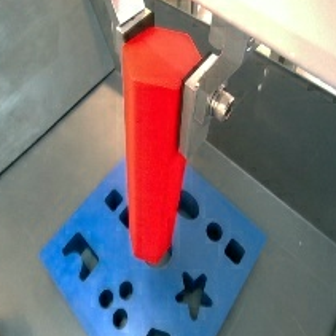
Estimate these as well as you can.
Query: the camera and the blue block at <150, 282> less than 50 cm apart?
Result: Yes
